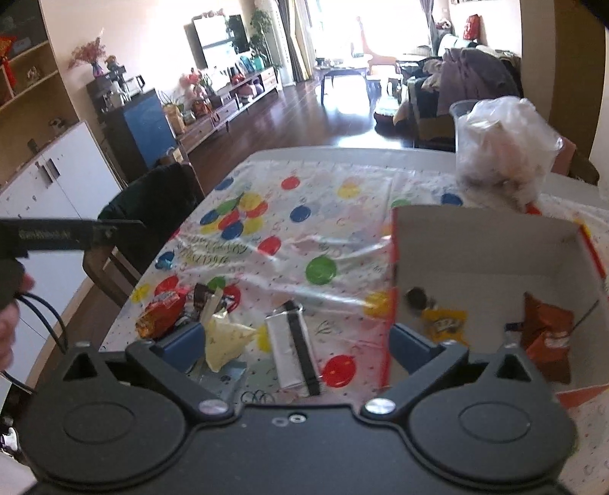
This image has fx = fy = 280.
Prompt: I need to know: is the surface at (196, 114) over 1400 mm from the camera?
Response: Yes.

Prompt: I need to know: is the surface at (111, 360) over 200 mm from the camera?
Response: No.

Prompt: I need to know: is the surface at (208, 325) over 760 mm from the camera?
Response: No.

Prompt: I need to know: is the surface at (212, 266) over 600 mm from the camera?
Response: No.

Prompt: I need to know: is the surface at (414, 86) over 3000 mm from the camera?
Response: No.

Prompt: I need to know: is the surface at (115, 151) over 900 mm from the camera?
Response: Yes.

